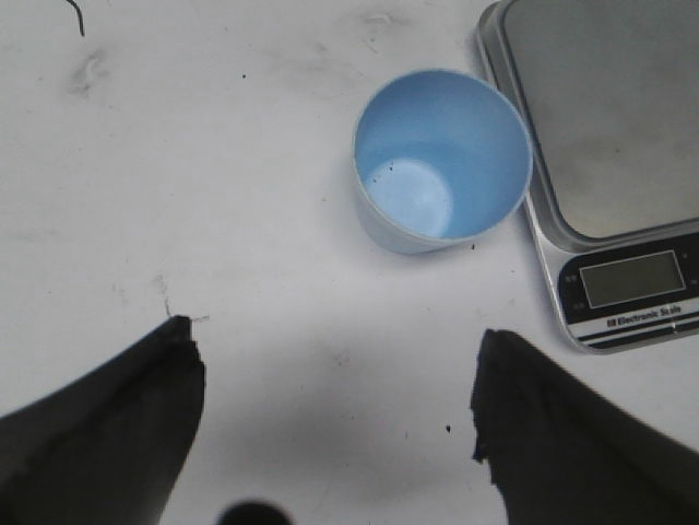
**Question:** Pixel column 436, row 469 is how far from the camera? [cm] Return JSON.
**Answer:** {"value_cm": 27.3}

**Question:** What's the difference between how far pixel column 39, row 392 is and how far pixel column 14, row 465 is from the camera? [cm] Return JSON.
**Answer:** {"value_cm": 20.2}

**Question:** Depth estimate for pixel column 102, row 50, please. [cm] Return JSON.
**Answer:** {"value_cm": 30.6}

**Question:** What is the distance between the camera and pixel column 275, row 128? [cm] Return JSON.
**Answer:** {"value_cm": 30.6}

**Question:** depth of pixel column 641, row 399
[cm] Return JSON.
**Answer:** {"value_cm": 29.0}

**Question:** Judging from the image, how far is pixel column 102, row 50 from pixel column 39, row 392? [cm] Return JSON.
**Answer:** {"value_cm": 18.6}

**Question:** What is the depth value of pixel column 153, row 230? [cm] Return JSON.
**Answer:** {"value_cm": 28.6}

